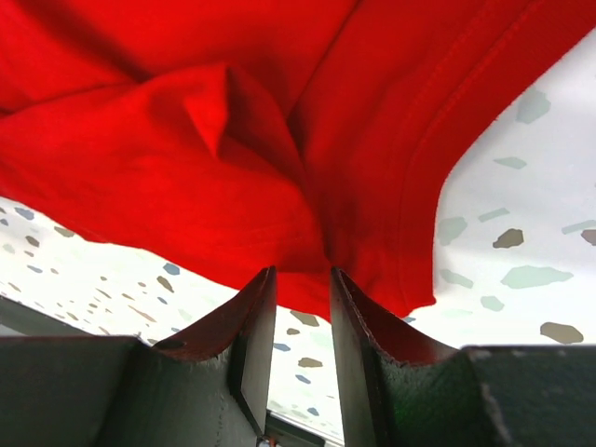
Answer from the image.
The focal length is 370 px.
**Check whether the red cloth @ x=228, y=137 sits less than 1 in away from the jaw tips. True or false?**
false

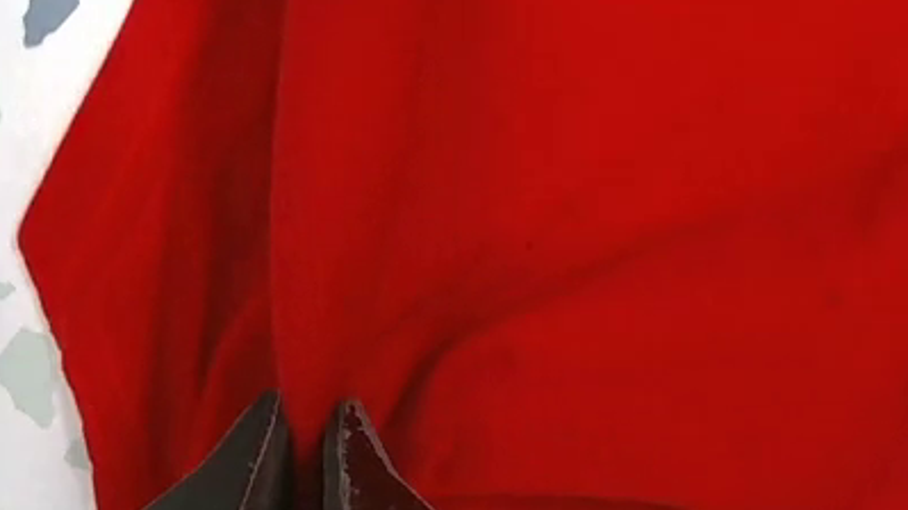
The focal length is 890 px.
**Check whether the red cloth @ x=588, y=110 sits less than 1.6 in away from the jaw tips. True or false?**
false

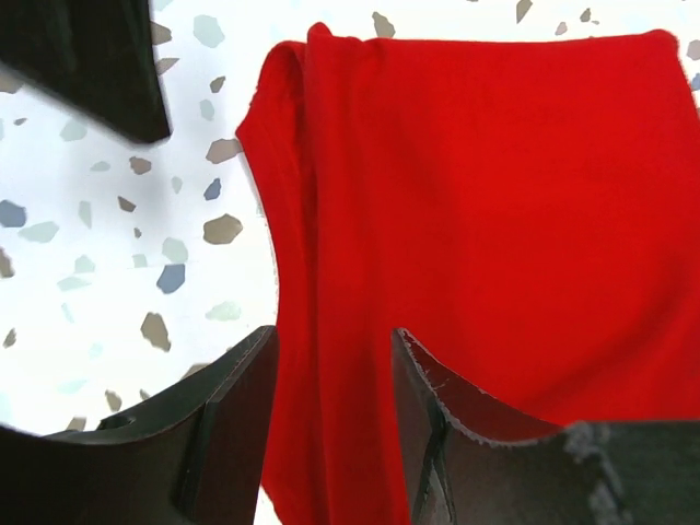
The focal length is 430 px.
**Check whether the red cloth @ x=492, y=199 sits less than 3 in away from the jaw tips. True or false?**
false

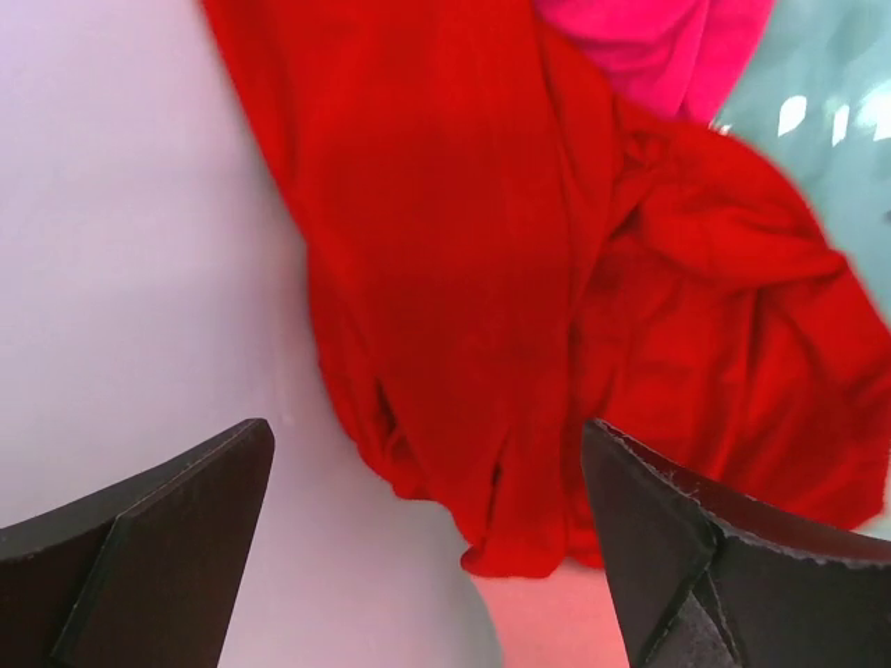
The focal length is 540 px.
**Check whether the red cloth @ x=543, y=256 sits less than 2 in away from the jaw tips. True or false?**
false

